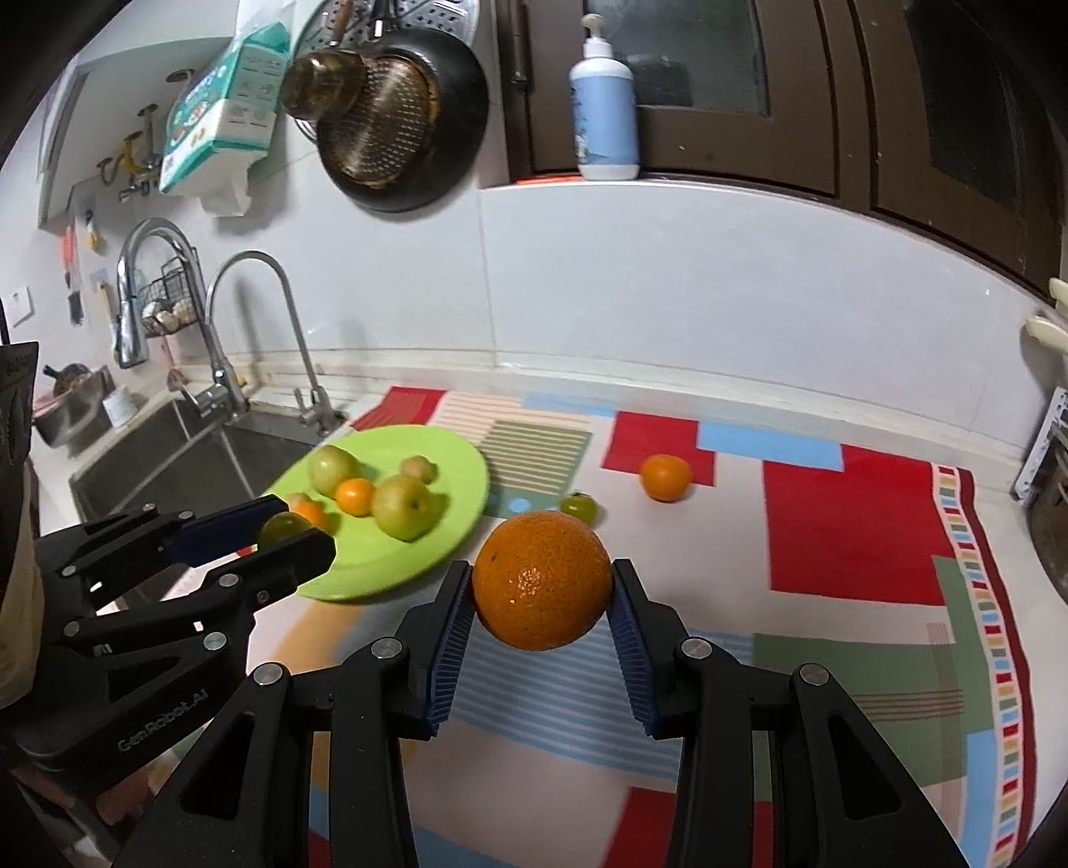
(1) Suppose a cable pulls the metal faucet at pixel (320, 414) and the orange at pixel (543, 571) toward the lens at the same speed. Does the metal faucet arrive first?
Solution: no
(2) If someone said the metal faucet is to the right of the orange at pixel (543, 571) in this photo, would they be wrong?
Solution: yes
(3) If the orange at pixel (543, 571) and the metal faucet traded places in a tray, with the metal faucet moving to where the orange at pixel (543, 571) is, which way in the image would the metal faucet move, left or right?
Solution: right
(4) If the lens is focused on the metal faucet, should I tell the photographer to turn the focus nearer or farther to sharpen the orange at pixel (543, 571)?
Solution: nearer
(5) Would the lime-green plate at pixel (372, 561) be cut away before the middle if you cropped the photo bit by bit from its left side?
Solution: yes
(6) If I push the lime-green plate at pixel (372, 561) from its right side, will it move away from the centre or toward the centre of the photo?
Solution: away from the centre
